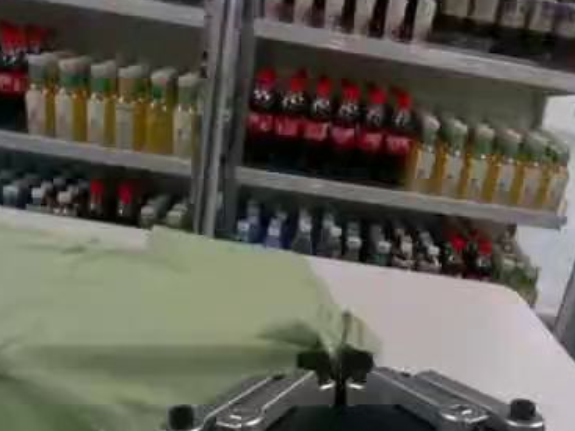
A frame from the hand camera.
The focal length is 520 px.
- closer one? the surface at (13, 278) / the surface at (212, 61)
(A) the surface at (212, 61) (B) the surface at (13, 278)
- B
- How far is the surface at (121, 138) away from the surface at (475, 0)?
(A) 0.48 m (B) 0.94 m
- B
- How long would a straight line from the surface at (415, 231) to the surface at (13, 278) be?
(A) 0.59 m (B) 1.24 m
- B
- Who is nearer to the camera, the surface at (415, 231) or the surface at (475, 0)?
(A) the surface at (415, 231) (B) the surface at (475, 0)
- B
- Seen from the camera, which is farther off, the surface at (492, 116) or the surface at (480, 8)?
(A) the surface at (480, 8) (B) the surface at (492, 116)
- B
